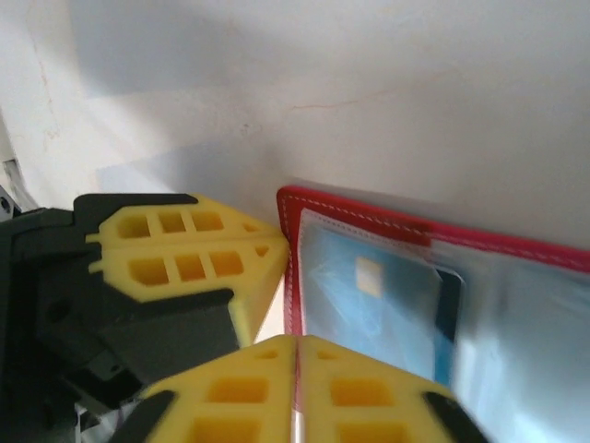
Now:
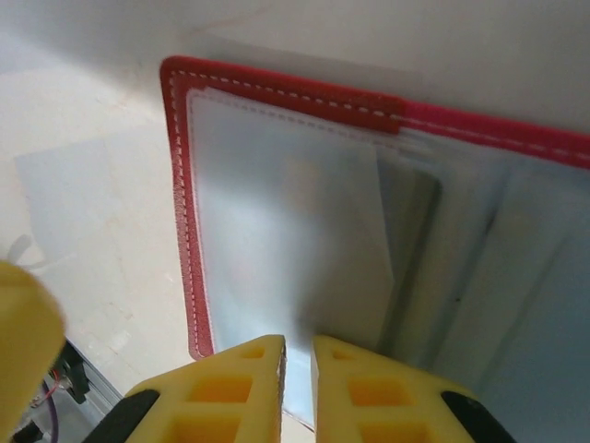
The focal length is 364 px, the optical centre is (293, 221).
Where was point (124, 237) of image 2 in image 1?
hidden
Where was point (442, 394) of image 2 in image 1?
on the gripper
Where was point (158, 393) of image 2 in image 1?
on the gripper
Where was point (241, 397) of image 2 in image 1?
on the gripper
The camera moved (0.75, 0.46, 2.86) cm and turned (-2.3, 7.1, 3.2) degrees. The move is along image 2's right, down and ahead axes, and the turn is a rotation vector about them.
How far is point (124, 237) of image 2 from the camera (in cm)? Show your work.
Match in image 1: hidden, so can't triangulate
Estimated depth ≈ 15.0 cm
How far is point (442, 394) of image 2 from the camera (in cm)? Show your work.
Match in image 1: it moves with the camera, so can't triangulate
Estimated depth ≈ 6.3 cm
